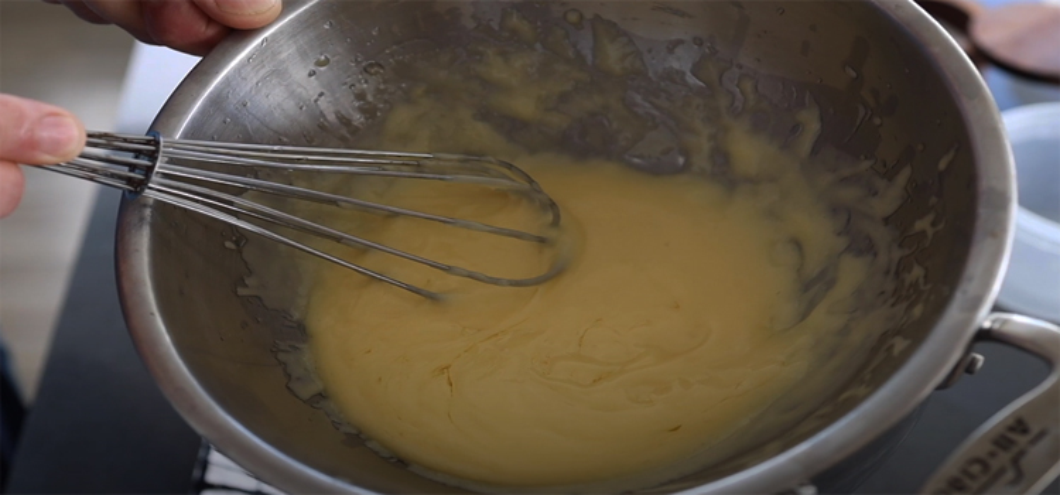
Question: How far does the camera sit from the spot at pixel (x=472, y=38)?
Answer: 0.447 meters

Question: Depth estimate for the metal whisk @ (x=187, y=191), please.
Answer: 0.388 meters

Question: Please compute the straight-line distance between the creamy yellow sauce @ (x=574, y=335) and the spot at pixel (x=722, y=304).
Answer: 0.050 meters

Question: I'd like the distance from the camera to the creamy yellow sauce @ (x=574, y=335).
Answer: 0.416 meters

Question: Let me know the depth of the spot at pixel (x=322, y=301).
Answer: 0.429 meters

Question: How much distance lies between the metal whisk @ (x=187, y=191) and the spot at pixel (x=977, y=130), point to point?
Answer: 0.230 meters

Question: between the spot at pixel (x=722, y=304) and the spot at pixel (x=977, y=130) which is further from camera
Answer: the spot at pixel (x=722, y=304)

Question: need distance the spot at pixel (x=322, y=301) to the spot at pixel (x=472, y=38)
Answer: 0.105 meters

